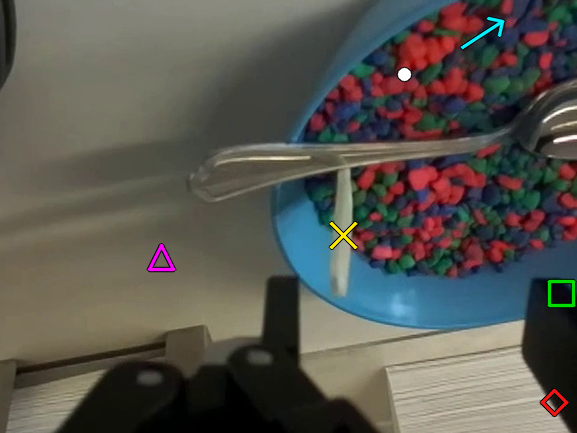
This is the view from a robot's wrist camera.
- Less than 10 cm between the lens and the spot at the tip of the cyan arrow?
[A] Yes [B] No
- [B] No
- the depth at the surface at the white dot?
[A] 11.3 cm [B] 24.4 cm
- [B] 24.4 cm
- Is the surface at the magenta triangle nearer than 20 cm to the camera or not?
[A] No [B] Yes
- [A] No
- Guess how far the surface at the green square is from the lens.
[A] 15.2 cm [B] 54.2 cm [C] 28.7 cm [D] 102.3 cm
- [A] 15.2 cm
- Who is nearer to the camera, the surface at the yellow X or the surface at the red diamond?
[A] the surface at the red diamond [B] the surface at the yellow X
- [A] the surface at the red diamond
